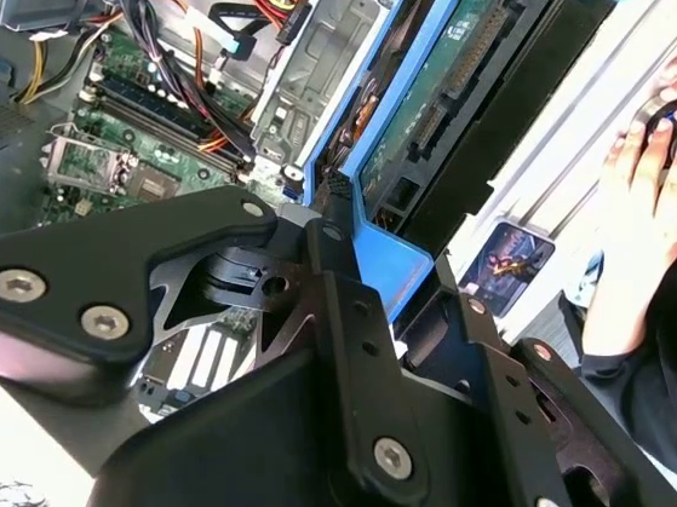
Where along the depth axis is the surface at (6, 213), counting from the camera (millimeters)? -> 421 millimeters
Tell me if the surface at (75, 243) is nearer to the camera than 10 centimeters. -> Yes
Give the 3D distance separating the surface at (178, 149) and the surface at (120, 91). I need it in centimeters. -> 6.8 centimeters
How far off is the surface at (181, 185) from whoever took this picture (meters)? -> 0.470 meters
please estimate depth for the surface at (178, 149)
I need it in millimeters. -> 448 millimeters
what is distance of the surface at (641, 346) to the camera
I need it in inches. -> 25.4 inches
